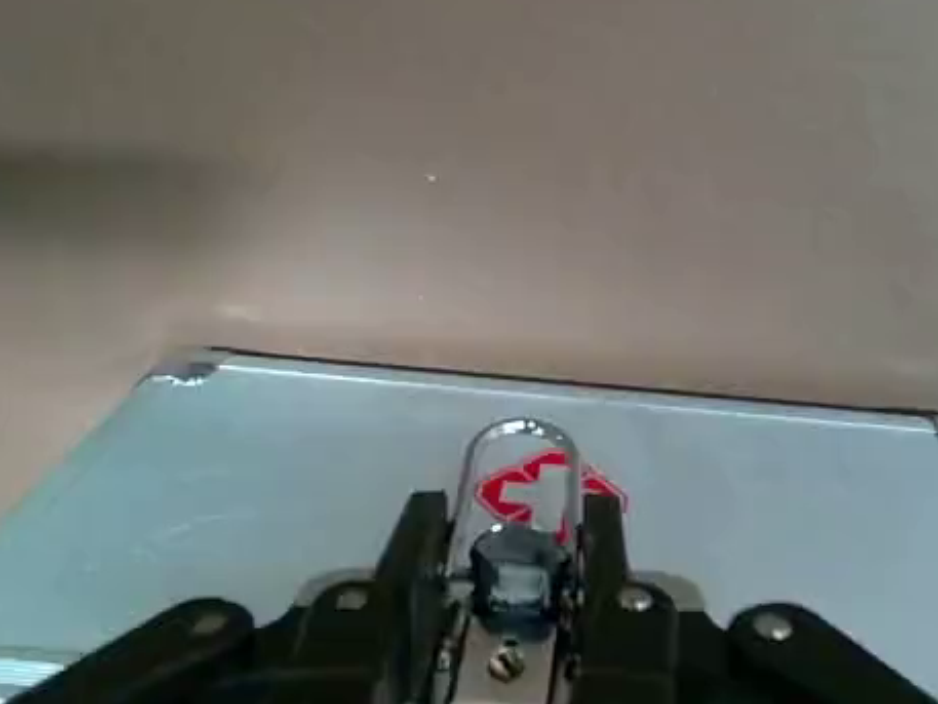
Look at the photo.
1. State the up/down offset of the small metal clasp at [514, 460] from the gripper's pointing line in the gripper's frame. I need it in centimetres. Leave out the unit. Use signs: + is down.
-0.3
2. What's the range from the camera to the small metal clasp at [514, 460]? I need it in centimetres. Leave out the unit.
18.8
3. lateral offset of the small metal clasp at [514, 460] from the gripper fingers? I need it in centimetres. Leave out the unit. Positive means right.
-0.3
